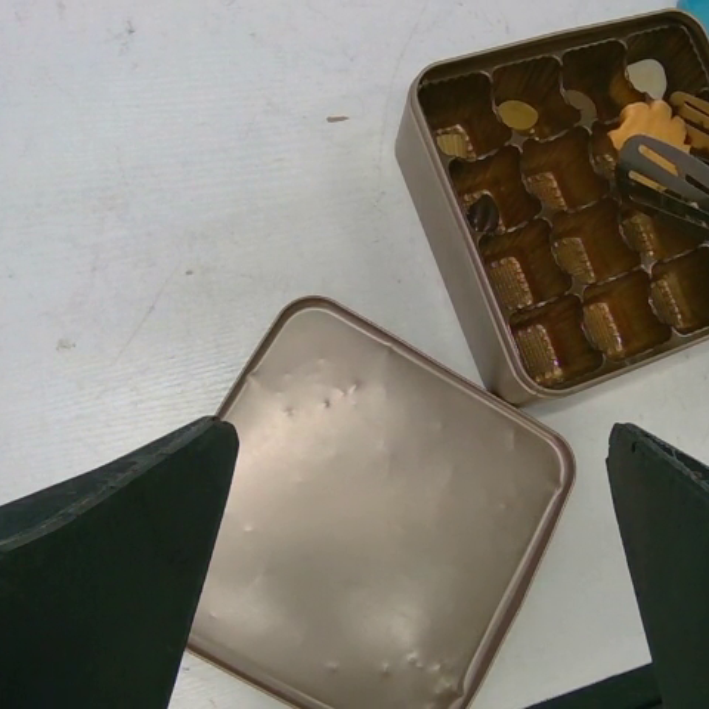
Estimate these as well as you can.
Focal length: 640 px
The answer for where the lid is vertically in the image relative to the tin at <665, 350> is down.
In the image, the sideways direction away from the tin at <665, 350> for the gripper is left.
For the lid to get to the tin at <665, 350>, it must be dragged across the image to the right.
